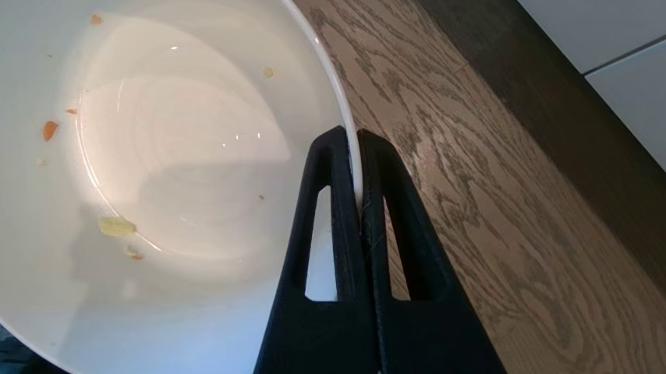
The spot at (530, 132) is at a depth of 66.2 cm.
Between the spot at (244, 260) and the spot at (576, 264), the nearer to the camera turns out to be the spot at (244, 260).
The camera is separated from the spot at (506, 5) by 66.8 cm.
